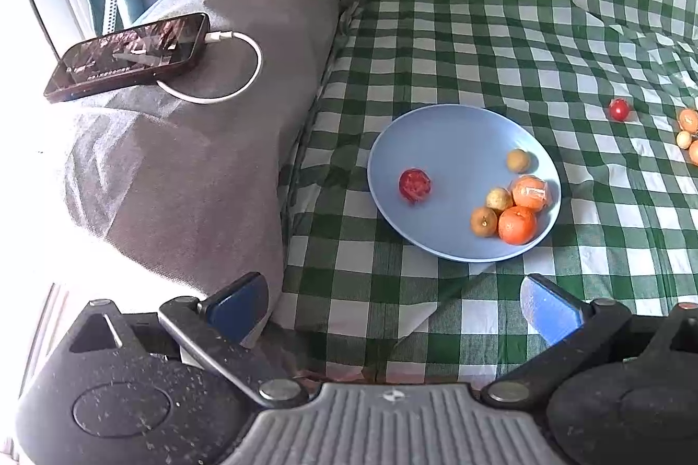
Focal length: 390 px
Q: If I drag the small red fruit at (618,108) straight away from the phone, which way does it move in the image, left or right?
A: right
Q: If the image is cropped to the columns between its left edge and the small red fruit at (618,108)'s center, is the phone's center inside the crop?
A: yes
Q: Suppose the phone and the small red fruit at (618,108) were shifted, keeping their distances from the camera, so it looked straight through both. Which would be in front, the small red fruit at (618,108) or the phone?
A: the phone
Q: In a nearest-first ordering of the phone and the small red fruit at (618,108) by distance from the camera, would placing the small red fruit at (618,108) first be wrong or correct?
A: wrong
